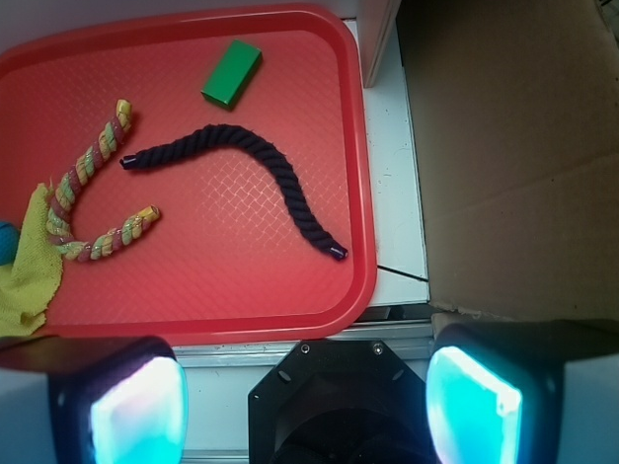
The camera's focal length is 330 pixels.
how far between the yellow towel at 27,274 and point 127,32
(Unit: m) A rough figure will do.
approximately 0.25 m
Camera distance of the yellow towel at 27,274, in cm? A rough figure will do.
approximately 27 cm
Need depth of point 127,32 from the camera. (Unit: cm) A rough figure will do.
approximately 30 cm
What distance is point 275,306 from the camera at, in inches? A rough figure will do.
approximately 11 in
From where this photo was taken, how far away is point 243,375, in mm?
approximately 281 mm
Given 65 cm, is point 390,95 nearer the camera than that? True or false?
true
